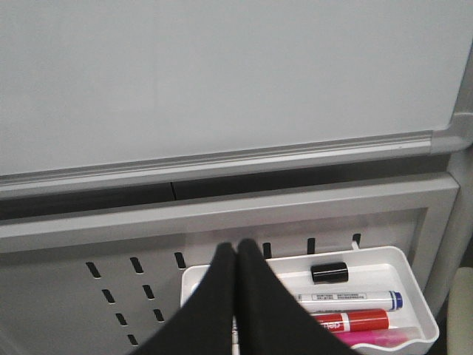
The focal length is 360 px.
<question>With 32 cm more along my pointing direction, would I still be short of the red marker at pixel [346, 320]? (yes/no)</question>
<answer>No</answer>
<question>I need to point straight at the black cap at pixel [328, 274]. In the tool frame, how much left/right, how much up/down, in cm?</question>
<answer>In the tool frame, pointing the fingers straight at the black cap at pixel [328, 274] calls for a shift of 8.1 cm right and 12.9 cm down.</answer>
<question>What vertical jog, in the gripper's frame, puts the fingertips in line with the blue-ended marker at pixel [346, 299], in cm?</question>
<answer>The up/down move of the end effector in its own frame that lines it up with the blue-ended marker at pixel [346, 299] is 13.7 cm down.</answer>
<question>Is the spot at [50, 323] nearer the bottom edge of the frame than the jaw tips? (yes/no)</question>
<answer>Yes.</answer>
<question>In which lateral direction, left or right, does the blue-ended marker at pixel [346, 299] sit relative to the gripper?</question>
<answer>Confirmed: right.</answer>
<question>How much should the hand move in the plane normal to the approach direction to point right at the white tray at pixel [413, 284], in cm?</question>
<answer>The in-plane displacement from the gripper axis to the white tray at pixel [413, 284] amounts to 14.7 cm right and 12.6 cm down.</answer>
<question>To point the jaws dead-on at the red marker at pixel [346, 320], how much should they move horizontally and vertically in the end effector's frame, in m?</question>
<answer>To center the red marker at pixel [346, 320] on the tool axis, the gripper moves 0.086 m right and 0.142 m down.</answer>
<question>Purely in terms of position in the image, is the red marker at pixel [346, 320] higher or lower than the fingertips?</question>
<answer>In the image, the red marker at pixel [346, 320] appears lower than the fingertips.</answer>
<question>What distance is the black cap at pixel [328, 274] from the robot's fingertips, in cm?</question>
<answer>The fingertips are 22.8 cm from the black cap at pixel [328, 274].</answer>
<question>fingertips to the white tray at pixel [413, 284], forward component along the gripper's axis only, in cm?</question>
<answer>The white tray at pixel [413, 284]: 15.1 cm.</answer>
